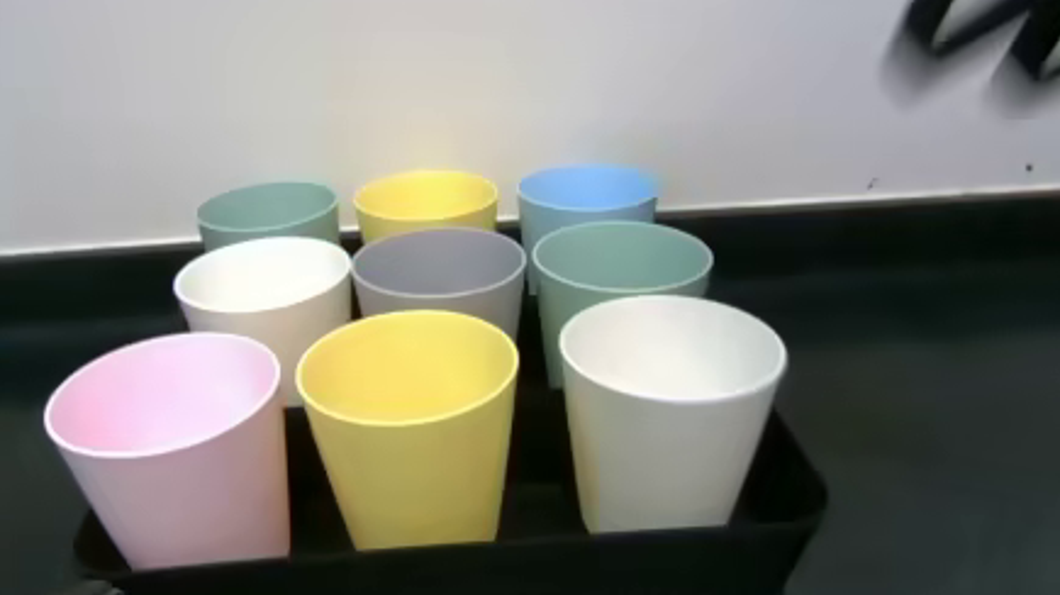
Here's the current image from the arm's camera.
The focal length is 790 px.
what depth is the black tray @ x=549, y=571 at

It's 265 mm away.

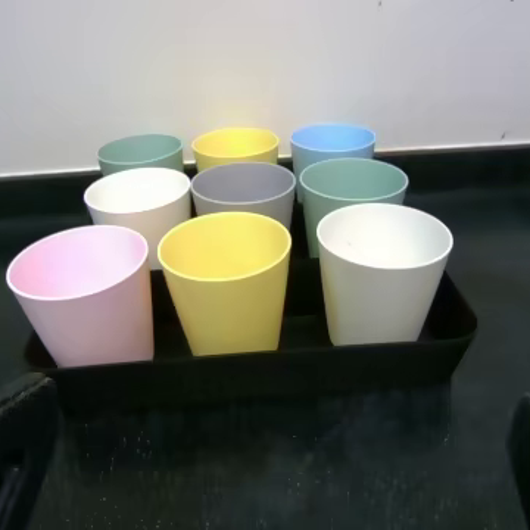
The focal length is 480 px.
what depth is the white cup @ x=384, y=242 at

It's 295 mm away.

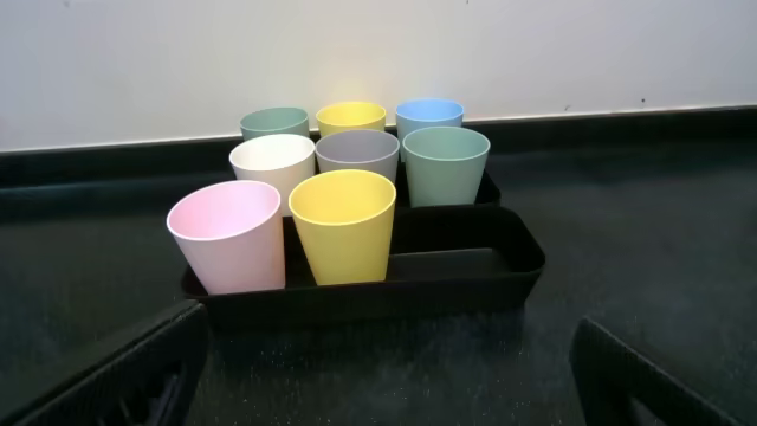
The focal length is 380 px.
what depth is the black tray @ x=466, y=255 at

It's 337 mm away.

